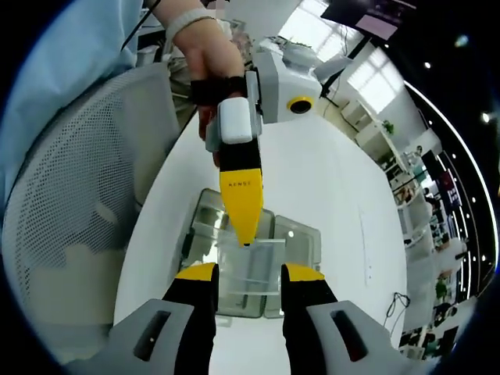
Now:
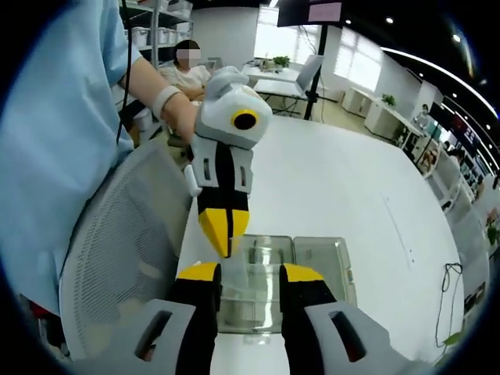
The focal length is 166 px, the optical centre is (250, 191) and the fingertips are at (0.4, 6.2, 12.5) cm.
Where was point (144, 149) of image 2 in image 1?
[145, 70]
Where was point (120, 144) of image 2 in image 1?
[124, 53]
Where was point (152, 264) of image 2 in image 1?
[109, 205]
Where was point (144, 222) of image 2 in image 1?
[114, 152]
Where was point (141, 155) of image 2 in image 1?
[138, 75]
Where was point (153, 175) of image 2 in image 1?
[144, 101]
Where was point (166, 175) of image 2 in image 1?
[157, 106]
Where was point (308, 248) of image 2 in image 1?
[286, 231]
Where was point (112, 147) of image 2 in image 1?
[115, 51]
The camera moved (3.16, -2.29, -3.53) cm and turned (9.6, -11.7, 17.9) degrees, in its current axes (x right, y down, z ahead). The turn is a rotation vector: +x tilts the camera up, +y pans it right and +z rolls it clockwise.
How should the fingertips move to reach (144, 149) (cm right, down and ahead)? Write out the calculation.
In image 1: (145, 70)
Lens distortion: too large to triangulate
Depth by eye ≈ 24.7 cm
Right of the camera ≈ -19.0 cm
Down from the camera ≈ -7.5 cm
Offset = (right, down, depth) − fingertips = (-19.0, -7.5, 24.7) − (0.4, 6.2, 12.5) = (-19.4, -13.7, 12.2) cm
Between the fingers? no
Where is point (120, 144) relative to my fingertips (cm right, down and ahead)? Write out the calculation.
In image 1: (124, 53)
Lens distortion: too large to triangulate
Depth by eye ≈ 19.6 cm
Right of the camera ≈ -20.7 cm
Down from the camera ≈ -7.5 cm
Offset = (right, down, depth) − fingertips = (-20.7, -7.5, 19.6) − (0.4, 6.2, 12.5) = (-21.1, -13.7, 7.1) cm
Between the fingers? no
